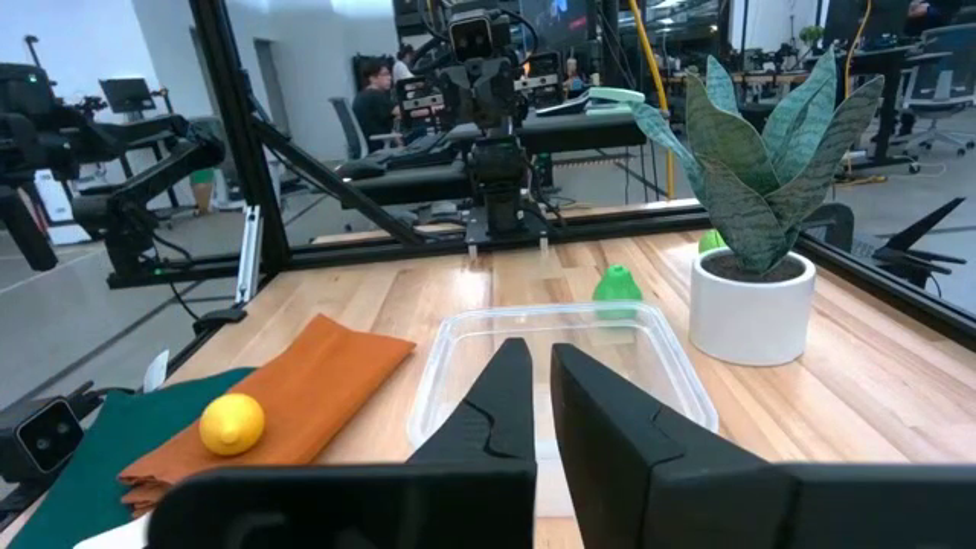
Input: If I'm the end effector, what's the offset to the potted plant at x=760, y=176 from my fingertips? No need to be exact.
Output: right by 19 cm, up by 0 cm and forward by 27 cm
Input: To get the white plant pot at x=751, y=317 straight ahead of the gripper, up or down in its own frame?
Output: down
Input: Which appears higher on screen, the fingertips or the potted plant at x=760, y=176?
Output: the potted plant at x=760, y=176
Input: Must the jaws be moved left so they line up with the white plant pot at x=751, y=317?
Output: no
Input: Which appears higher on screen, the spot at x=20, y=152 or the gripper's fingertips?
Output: the spot at x=20, y=152
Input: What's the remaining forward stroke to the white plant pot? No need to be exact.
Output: 26 cm
